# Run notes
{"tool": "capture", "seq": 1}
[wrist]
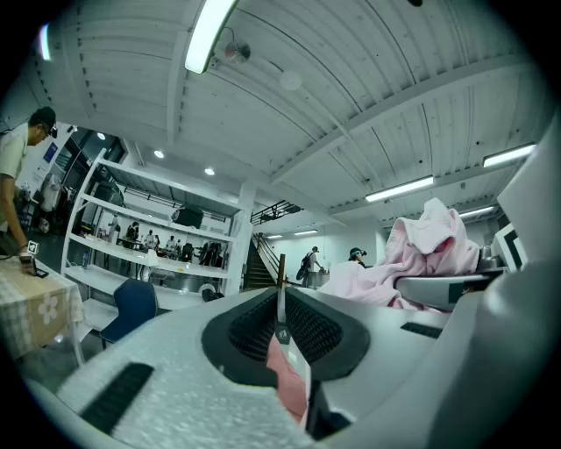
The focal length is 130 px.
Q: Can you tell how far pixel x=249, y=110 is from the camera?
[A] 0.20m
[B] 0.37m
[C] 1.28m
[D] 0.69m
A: C
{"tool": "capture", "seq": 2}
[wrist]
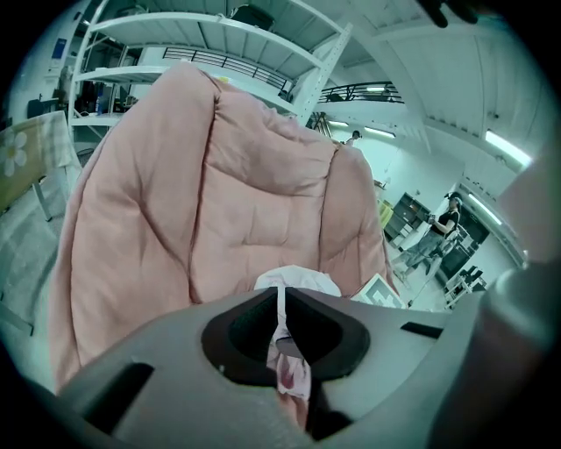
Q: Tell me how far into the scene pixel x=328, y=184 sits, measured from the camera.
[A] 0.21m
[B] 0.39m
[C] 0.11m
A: B
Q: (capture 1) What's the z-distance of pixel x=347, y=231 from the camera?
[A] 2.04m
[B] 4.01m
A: B
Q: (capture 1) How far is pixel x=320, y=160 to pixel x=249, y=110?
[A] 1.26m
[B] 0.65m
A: A
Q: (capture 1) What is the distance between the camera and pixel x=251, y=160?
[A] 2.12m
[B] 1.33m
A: A
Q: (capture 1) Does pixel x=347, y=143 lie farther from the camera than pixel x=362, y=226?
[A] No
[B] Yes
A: A
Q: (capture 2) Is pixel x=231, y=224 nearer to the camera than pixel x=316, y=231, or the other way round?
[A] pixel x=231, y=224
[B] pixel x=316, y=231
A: A
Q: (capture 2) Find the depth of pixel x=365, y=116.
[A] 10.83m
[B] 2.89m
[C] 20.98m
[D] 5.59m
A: B
